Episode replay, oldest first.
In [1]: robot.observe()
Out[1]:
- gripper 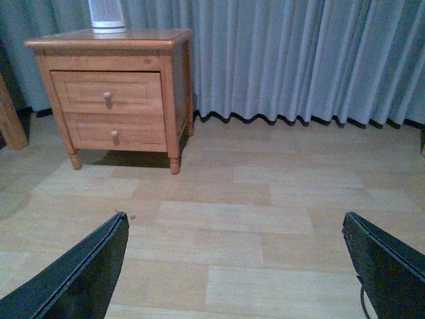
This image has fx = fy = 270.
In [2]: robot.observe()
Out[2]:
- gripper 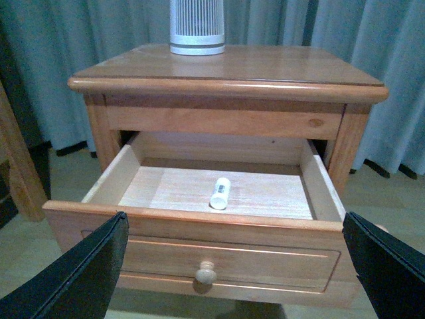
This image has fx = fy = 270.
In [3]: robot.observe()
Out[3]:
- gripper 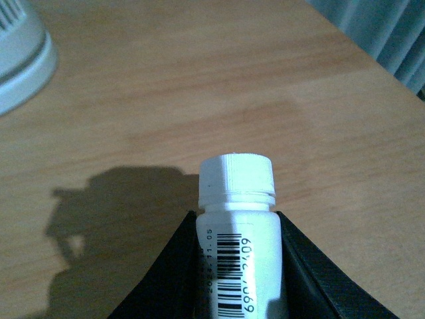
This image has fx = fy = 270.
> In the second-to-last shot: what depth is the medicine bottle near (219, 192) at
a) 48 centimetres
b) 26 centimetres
a) 48 centimetres
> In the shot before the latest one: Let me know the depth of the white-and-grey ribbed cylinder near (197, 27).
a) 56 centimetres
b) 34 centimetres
a) 56 centimetres
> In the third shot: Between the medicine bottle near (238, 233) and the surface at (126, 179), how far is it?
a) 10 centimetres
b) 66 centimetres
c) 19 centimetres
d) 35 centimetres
a) 10 centimetres
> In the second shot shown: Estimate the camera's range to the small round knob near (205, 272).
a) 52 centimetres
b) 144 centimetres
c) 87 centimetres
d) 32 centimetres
d) 32 centimetres
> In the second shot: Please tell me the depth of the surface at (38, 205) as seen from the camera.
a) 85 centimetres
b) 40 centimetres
a) 85 centimetres
